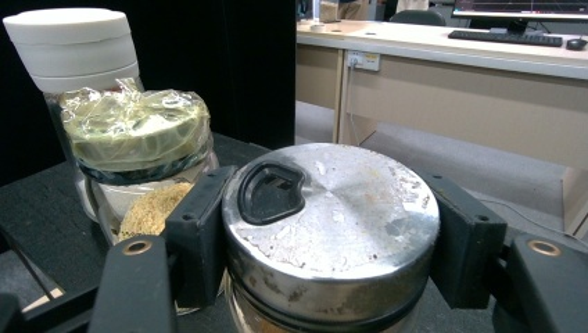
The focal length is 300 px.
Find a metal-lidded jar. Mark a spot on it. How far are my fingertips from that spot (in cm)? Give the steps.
Where the fingertips would meet: pixel (317, 184), depth: about 11.2 cm
Metal-lidded jar: pixel (332, 211), depth: about 7.7 cm
Ahead = object depth - fingertip depth = 7.7 - 11.2 = -3.5 cm
Right of the fingertips: about 0.1 cm
Down from the fingertips: about 0.5 cm
Distance = sqrt(ahead^2 + right^2 + down^2) = sqrt((-3.5)^2 + 0.1^2 + 0.5^2) = 3.5 cm
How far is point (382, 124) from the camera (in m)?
2.349
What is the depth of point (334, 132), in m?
1.809
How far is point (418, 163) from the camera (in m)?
1.871
